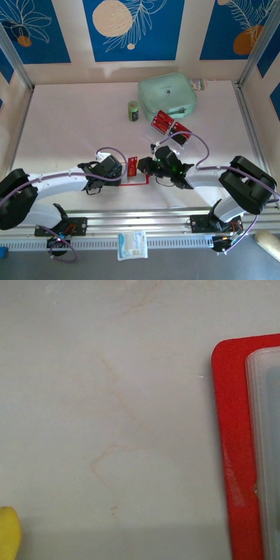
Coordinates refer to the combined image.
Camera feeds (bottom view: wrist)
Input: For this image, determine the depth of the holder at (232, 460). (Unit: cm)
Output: 9.7
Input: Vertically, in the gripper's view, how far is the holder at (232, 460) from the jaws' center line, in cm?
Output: up: 1.7
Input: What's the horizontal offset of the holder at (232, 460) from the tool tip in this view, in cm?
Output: right: 2.8
